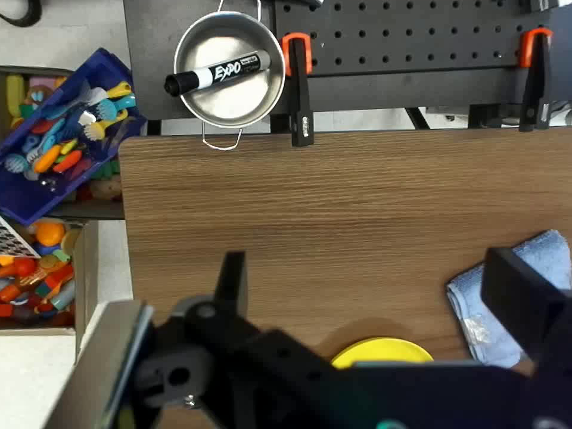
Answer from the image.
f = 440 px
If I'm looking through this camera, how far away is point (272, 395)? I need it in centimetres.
8.4 centimeters
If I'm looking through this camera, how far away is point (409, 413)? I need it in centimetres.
7.3 centimeters
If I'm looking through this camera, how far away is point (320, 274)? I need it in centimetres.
55.3 centimeters
